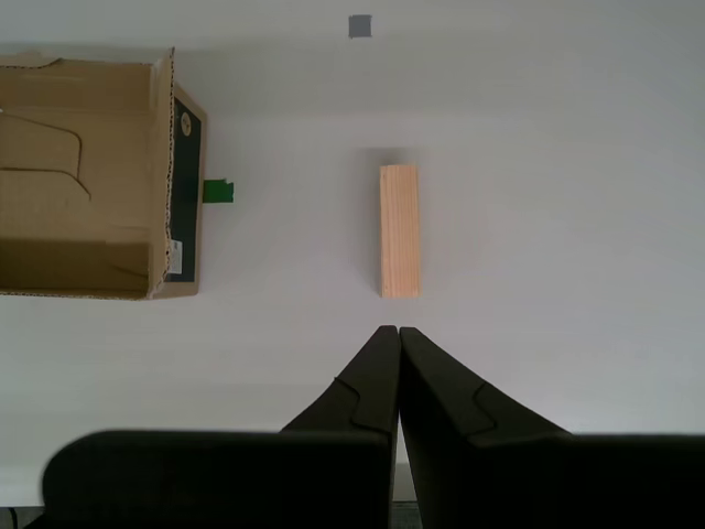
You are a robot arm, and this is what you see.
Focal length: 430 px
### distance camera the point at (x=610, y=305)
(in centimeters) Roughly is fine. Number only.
46

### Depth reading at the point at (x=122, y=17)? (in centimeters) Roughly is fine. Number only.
46

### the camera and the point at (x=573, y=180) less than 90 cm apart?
yes

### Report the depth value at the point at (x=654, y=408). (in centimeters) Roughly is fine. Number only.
46

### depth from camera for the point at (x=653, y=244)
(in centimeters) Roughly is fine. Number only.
47

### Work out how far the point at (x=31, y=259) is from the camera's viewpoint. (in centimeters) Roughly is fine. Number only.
45

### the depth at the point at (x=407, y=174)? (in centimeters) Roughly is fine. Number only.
40

